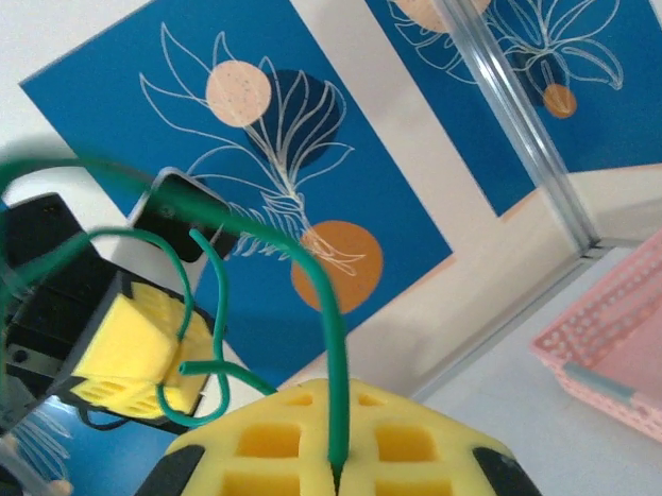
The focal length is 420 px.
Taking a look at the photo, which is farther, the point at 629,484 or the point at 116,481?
the point at 116,481

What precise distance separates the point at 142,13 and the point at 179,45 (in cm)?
6.6

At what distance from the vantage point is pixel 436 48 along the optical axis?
722 millimetres

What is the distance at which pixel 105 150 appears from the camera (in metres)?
0.632

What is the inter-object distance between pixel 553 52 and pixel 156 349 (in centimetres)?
69.5

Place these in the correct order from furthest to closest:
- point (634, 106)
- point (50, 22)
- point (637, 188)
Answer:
point (637, 188) > point (50, 22) > point (634, 106)

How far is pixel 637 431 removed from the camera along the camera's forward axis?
416 mm

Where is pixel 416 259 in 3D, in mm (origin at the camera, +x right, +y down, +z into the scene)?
(152, 21, 748)

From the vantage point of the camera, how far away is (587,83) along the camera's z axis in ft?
1.978

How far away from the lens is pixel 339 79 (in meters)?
0.694

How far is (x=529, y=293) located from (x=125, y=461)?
2.517 feet

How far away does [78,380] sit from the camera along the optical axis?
16.0 centimetres

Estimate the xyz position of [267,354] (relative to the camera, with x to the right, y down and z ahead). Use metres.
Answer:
(-0.108, 0.180, 0.707)

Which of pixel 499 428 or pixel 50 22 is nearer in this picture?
pixel 499 428

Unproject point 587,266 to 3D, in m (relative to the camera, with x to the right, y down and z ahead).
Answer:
(0.452, 0.032, 0.731)

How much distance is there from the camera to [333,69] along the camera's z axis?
0.690 meters

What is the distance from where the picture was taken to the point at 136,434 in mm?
682

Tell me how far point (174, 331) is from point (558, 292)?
2.325ft

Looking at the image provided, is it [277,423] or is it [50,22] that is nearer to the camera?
[277,423]

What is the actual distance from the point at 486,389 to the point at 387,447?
592 mm

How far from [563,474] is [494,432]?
10.4cm

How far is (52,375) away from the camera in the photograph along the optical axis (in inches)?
7.76

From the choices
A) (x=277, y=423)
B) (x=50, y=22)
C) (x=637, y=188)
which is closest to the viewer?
(x=277, y=423)
